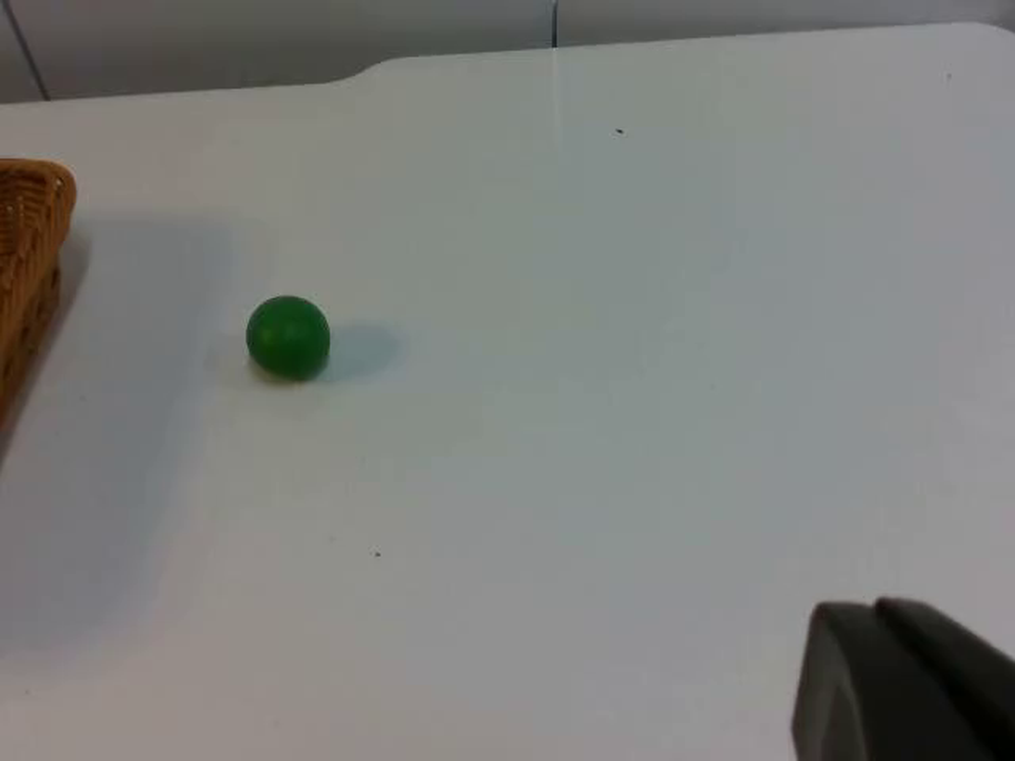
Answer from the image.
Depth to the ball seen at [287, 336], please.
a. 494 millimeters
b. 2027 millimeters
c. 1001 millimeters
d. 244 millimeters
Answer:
a. 494 millimeters
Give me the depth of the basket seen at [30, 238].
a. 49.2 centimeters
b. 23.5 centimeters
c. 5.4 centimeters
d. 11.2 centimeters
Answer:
a. 49.2 centimeters
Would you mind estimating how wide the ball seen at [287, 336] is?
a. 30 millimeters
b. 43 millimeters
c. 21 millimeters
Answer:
b. 43 millimeters
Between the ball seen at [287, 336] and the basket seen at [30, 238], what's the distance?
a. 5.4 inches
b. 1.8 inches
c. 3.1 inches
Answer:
a. 5.4 inches
